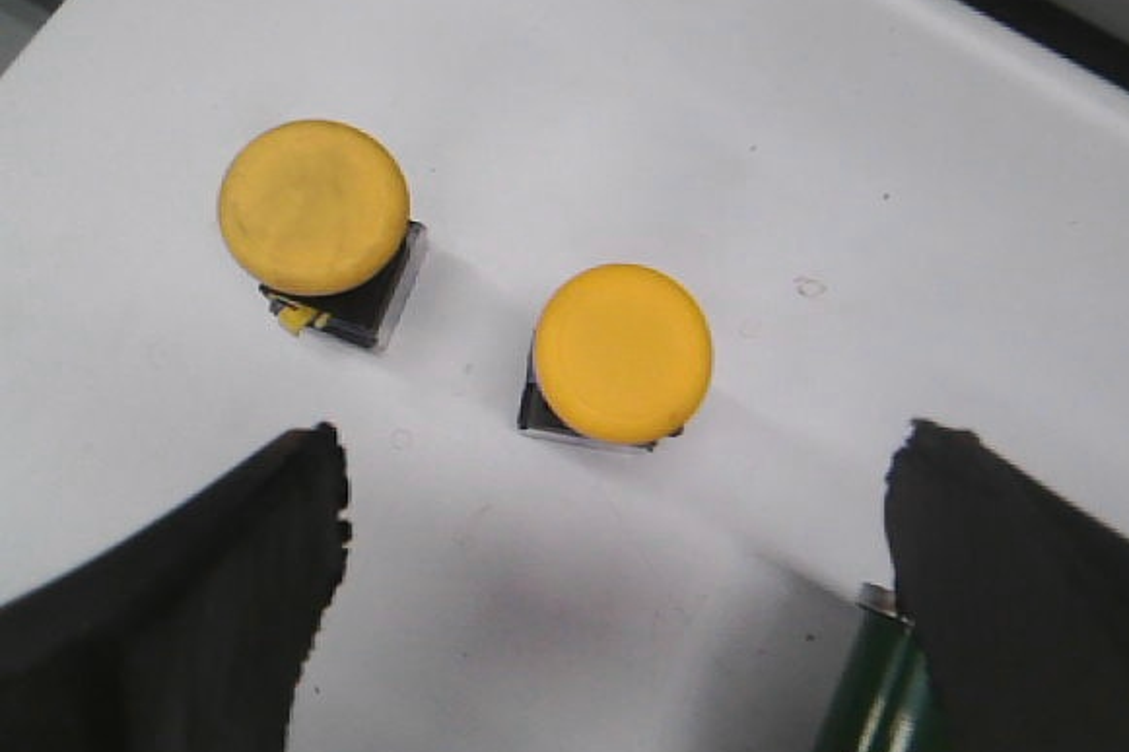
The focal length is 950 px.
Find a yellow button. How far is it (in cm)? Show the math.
Position in the image: (624, 342)
Opposite edges: (613, 442), (633, 264)
Span in pixels = sqrt((633 - 613)**2 + (442 - 264)**2) = 179 px
Real span ~ 3.8 cm
Depth = focal length * real span / span in pixels = 950 * 3.8 / 179 = 20.2 cm
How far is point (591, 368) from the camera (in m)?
0.20
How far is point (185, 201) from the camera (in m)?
0.27
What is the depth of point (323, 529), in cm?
11.2
